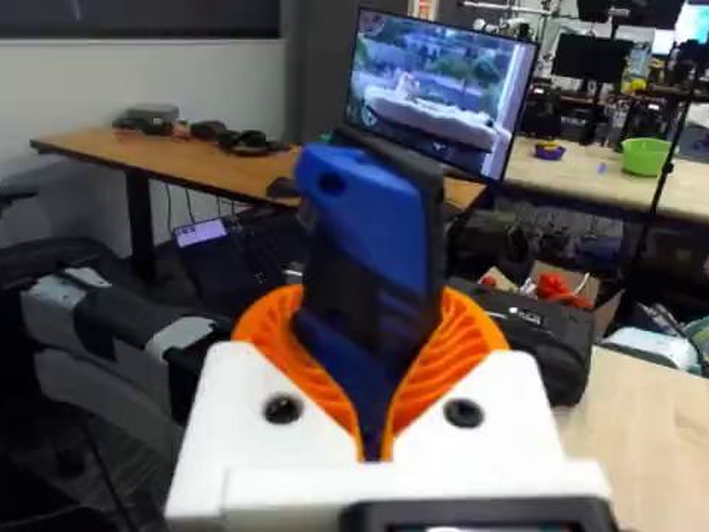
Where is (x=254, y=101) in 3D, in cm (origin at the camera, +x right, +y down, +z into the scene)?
(-59.7, -98.8, 322.2)

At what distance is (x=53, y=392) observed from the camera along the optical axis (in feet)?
1.666

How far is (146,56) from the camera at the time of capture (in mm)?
2496

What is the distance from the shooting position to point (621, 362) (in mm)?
809

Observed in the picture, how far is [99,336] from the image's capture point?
446mm

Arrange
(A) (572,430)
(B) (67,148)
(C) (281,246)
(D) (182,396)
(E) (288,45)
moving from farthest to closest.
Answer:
(E) (288,45) → (B) (67,148) → (C) (281,246) → (A) (572,430) → (D) (182,396)

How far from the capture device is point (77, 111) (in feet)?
7.453

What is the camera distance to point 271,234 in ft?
3.798

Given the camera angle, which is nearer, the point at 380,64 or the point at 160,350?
the point at 160,350

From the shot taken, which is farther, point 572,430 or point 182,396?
point 572,430

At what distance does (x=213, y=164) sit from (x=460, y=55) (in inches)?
36.83

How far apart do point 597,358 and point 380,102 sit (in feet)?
3.691

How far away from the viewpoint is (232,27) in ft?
9.538

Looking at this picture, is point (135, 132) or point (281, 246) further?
point (135, 132)

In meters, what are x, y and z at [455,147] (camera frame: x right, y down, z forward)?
(0.291, -0.343, 1.549)

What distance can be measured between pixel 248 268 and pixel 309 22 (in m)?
2.582

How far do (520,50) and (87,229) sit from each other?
2.030 m

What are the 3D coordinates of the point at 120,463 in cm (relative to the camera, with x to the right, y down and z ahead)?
(-71.1, 60.0, 164.8)

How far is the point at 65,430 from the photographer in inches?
69.28

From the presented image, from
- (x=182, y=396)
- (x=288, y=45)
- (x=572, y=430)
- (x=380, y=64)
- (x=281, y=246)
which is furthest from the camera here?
(x=288, y=45)

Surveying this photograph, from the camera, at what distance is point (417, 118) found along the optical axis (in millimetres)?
1607

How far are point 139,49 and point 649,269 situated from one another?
2.408m

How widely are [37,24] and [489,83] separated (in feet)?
5.701
